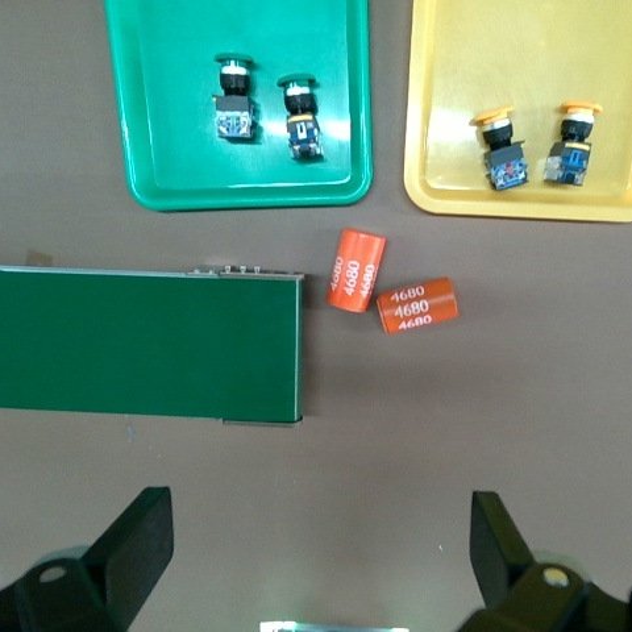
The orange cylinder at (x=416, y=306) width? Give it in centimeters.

4cm

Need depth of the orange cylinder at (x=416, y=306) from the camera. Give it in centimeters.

53cm

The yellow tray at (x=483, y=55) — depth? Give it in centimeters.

51cm

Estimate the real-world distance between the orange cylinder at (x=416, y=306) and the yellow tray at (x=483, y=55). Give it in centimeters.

26cm

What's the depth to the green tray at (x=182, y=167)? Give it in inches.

21in

